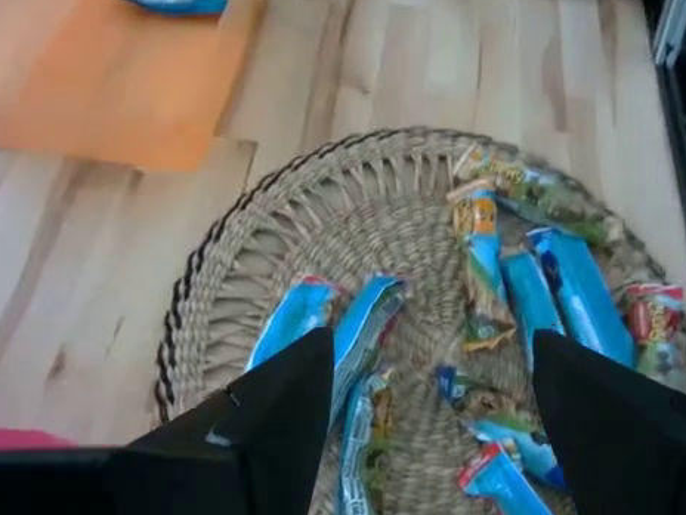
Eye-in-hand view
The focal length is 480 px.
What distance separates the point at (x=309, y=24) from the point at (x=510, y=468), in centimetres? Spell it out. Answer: forty-two centimetres
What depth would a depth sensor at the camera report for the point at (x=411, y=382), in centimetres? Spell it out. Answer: thirty-one centimetres
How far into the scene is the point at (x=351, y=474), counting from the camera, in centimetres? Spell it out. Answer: twenty-six centimetres
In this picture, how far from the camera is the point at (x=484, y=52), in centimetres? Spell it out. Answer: forty-five centimetres
